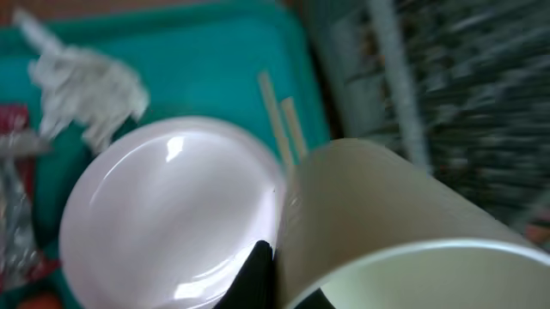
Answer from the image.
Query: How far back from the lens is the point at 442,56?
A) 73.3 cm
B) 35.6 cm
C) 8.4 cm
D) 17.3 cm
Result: B
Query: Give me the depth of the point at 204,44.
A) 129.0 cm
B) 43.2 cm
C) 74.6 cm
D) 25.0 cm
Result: D
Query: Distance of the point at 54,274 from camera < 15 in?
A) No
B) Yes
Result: B
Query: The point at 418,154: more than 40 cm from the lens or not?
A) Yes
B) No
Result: B
